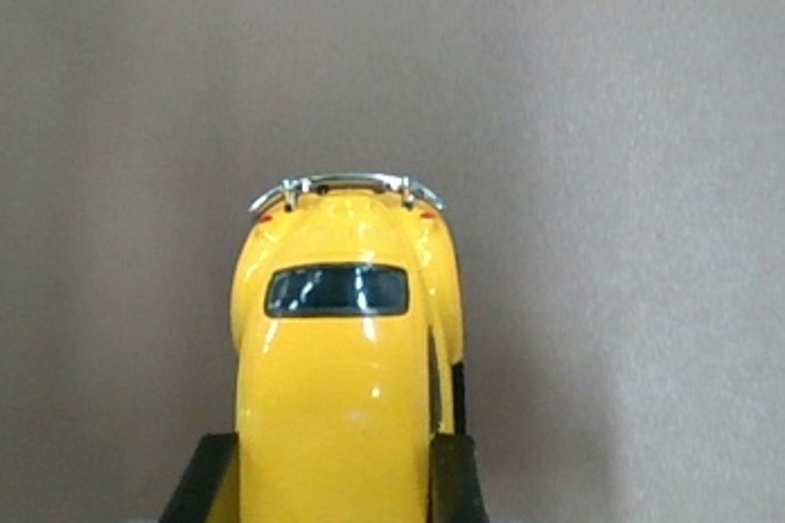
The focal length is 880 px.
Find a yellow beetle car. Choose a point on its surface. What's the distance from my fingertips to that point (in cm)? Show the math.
Where the fingertips would meet: at (333, 484), depth ~ 16.4 cm
Yellow beetle car: at (348, 289), depth ~ 14.8 cm
Ahead = object depth - fingertip depth = 14.8 - 16.4 = -1.6 cm
Right of the fingertips ~ 0.4 cm
Down from the fingertips ~ -3.9 cm
Distance = sqrt(ahead**2 + right**2 + down**2) = sqrt((-1.6)**2 + 0.4**2 + (-3.9)**2) = 4.2 cm
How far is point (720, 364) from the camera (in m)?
0.175
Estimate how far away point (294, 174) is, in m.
0.188
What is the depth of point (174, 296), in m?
0.187
